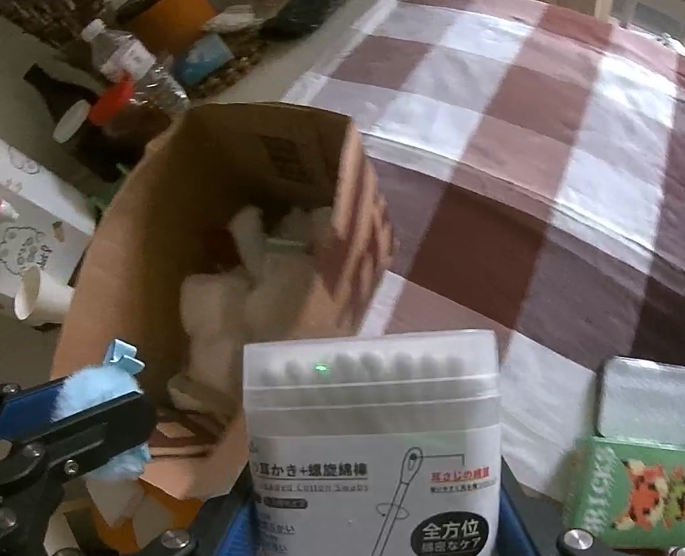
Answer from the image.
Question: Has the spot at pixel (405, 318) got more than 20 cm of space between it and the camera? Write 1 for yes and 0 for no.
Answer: 1

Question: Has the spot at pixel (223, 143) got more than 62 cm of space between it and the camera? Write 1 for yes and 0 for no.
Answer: 0

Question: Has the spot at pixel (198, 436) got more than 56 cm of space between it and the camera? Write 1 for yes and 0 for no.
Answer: 0

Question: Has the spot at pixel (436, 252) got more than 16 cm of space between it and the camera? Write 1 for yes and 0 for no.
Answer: 1

